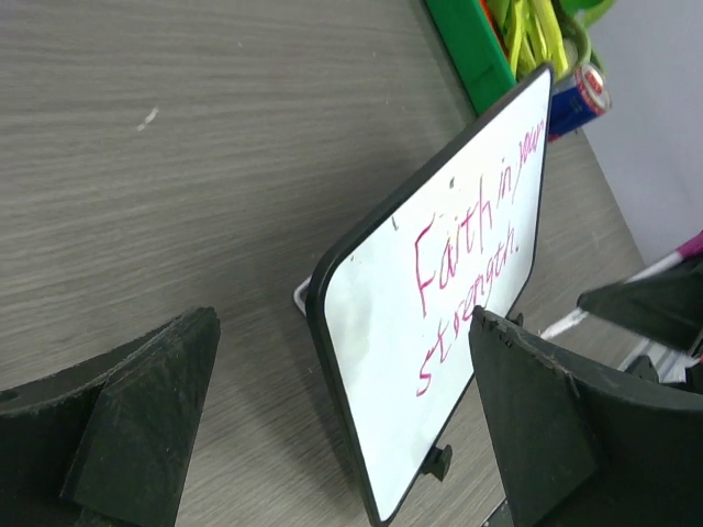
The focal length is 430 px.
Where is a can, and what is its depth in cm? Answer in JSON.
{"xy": [579, 98], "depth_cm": 39.9}
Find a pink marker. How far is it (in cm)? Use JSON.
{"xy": [655, 269], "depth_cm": 34.1}
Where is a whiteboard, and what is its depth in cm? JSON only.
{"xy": [445, 247], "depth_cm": 24.2}
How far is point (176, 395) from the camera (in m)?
0.113
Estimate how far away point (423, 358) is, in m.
0.253
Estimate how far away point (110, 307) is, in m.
0.241
